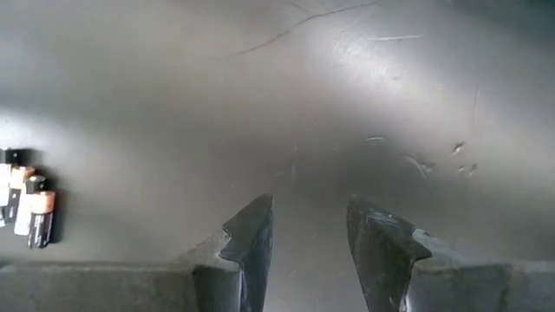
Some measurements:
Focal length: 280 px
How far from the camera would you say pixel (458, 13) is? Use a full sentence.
The camera is separated from pixel (458, 13) by 14.9 centimeters.

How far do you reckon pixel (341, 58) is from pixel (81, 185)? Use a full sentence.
The Euclidean distance from pixel (341, 58) to pixel (81, 185) measures 23.0 centimeters.

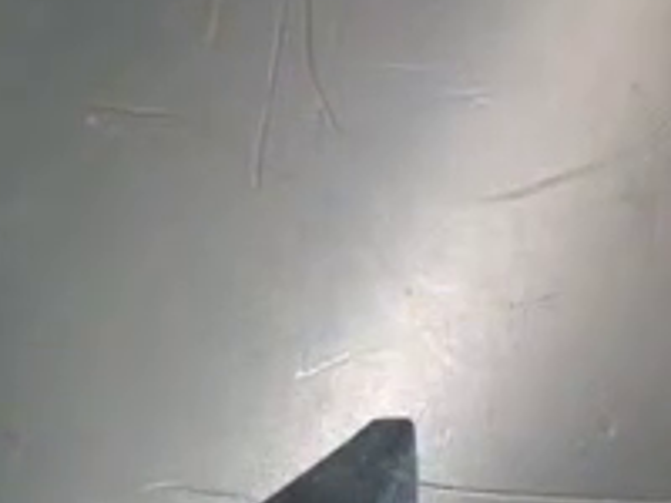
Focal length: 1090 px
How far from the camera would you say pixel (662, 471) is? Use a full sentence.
The camera is separated from pixel (662, 471) by 16.1 centimeters.

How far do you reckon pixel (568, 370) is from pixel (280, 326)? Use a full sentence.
The Euclidean distance from pixel (568, 370) to pixel (280, 326) measures 4.7 centimeters.

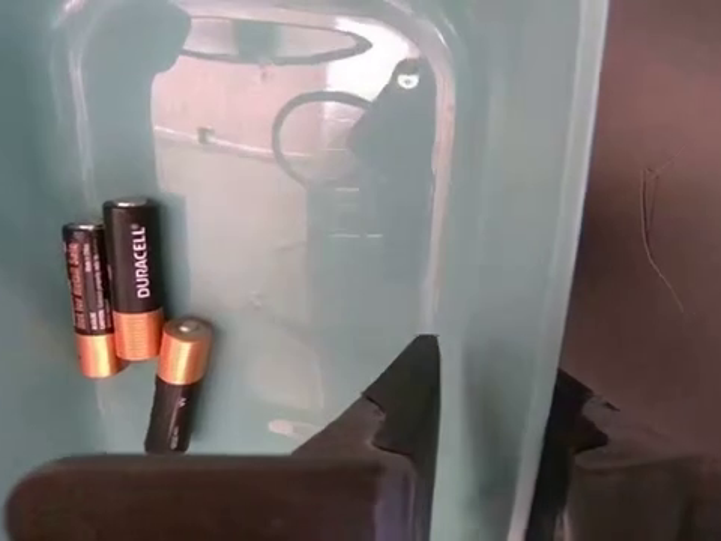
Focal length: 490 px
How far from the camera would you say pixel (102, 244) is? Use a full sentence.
The camera is separated from pixel (102, 244) by 15.2 centimeters.

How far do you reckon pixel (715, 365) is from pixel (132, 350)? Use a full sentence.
The Euclidean distance from pixel (715, 365) to pixel (132, 350) measures 17.7 centimeters.

